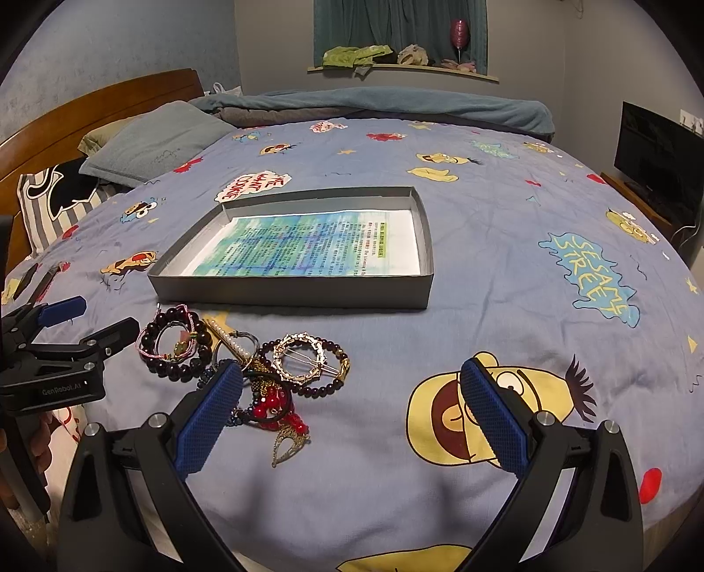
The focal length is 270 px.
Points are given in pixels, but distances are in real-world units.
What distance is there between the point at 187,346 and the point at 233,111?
1358 millimetres

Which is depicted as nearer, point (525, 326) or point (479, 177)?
point (525, 326)

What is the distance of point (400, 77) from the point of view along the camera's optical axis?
1.71m

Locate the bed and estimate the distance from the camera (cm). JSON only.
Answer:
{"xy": [506, 273], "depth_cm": 24.4}

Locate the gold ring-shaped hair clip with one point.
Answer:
[299,363]

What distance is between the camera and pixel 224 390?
8.9 cm

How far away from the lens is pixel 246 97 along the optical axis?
3.584ft

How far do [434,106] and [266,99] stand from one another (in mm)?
809

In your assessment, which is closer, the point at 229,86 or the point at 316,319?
the point at 316,319

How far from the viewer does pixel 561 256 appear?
0.26 m

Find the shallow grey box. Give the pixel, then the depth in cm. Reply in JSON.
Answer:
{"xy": [291, 293], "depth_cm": 22.3}

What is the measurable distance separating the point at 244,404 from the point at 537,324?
0.25 metres

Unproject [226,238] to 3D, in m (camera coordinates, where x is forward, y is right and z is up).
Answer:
(0.353, -0.172, 0.071)

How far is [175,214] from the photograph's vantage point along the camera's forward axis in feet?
1.48

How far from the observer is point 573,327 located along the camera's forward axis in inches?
7.20

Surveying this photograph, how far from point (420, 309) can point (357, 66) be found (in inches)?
92.51

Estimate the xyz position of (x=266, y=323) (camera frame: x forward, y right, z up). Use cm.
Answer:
(23.0, -7.2, -3.1)

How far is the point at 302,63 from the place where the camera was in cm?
171.0

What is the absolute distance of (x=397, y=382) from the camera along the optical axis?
7.01 inches

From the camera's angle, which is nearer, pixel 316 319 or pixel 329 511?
pixel 329 511
